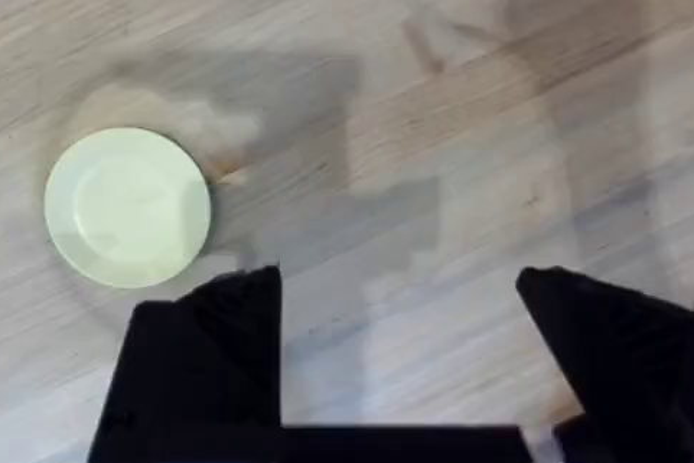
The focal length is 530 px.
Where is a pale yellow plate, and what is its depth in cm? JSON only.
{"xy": [127, 191], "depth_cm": 37.4}
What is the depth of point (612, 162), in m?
0.415
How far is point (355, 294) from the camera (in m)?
0.414
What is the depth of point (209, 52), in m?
0.367
